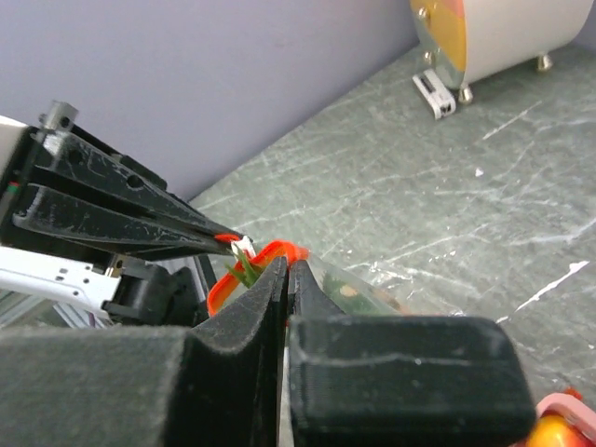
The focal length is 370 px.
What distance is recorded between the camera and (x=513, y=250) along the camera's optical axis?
18.08 inches

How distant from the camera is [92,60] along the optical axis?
1.777 ft

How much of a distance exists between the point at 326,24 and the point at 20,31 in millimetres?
466

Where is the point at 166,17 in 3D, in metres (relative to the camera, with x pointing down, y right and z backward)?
(-0.307, -0.210, -0.547)

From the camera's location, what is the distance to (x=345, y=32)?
0.685 meters

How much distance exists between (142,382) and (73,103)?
673mm

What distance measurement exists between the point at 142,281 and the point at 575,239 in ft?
1.795

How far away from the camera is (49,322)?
778 millimetres

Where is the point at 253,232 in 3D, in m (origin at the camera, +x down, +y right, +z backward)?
(0.020, -0.089, -0.640)

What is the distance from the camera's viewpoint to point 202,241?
0.228 metres

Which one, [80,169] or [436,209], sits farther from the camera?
[436,209]

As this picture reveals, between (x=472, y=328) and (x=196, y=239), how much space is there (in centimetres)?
21.0

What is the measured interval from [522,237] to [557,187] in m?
0.088

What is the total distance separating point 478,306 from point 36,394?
1.577 ft

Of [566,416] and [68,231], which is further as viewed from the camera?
[566,416]

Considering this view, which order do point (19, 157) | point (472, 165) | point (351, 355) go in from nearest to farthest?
point (351, 355) → point (19, 157) → point (472, 165)

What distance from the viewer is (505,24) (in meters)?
0.469

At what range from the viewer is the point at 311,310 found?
0.288 ft

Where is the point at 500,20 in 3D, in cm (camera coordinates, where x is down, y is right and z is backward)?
(-25.7, 25.1, -46.5)

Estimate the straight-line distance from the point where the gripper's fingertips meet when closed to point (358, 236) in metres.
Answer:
0.416

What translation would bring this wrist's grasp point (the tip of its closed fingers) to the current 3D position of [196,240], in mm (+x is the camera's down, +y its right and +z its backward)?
(-5, -64, -77)

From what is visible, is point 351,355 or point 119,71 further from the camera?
point 119,71

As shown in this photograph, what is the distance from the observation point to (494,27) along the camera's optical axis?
47.0cm

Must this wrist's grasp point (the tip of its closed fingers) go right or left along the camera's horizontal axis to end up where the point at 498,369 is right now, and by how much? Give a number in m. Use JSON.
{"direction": "right", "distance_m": 0.020}

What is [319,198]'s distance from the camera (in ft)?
2.044

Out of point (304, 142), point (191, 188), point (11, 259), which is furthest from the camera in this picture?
point (191, 188)

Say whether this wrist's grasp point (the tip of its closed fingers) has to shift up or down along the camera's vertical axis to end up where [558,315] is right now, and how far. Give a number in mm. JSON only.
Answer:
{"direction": "down", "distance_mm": 89}
